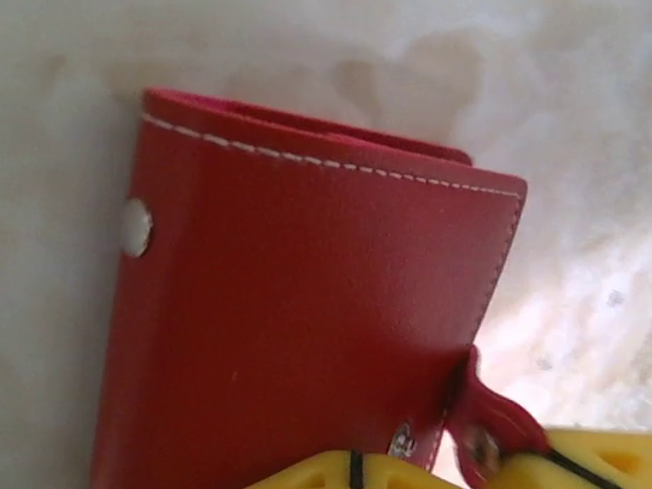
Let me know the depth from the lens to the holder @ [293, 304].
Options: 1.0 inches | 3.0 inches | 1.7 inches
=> 3.0 inches
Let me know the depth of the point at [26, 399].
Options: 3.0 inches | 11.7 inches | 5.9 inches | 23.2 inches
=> 3.0 inches
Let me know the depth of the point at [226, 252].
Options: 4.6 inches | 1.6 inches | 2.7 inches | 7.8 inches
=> 2.7 inches
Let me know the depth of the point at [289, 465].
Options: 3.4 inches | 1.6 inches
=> 3.4 inches
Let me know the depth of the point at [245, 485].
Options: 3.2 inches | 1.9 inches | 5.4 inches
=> 3.2 inches
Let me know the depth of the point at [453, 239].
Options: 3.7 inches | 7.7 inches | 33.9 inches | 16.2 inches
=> 3.7 inches
